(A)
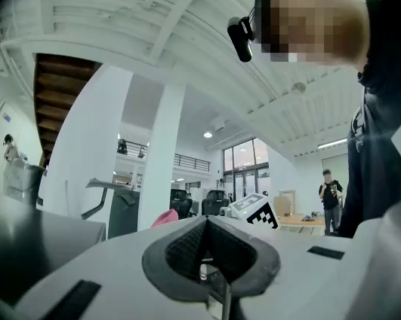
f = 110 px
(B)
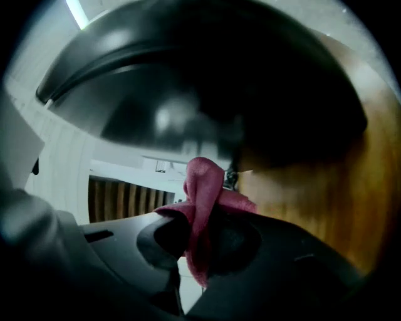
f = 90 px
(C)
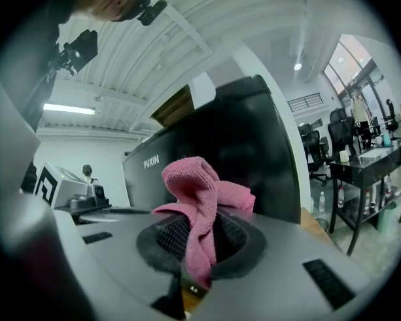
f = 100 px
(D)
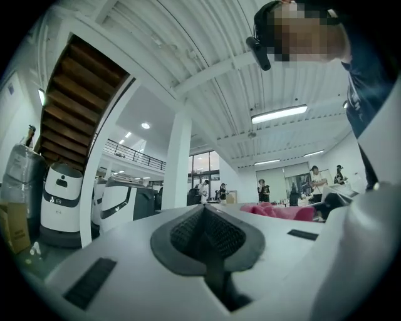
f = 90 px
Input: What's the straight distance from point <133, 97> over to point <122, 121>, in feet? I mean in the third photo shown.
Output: About 3.5 ft
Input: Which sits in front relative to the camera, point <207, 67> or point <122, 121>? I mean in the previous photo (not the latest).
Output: Point <207, 67>
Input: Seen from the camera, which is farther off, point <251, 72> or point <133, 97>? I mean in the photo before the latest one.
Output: Point <133, 97>
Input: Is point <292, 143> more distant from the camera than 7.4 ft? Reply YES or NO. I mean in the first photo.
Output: YES
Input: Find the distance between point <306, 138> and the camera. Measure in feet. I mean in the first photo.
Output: About 8.5 ft
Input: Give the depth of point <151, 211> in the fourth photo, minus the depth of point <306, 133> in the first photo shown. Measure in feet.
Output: -4.3 ft
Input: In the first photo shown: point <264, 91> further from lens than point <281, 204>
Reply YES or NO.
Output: NO
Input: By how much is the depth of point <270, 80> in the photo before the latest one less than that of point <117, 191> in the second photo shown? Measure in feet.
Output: 3.2 ft
